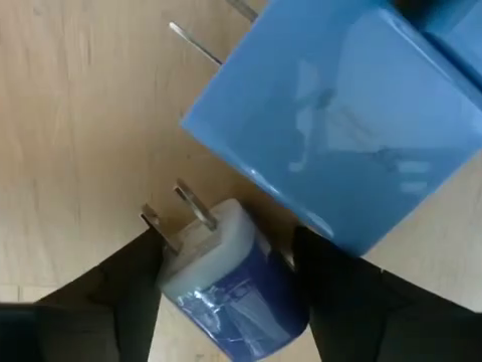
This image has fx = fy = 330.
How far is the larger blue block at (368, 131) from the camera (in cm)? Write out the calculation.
Actual size ≈ 5.3 cm
Edge pixels: (246, 36), (438, 186)
Size in the image = √((438 − 246)² + (186 − 36)²) = 244 px
Depth = focal length × actual size / size in the image = 330 × 5.3 / 244 = 7.2 cm
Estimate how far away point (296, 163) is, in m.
0.072
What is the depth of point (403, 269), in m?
0.109
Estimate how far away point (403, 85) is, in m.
0.065
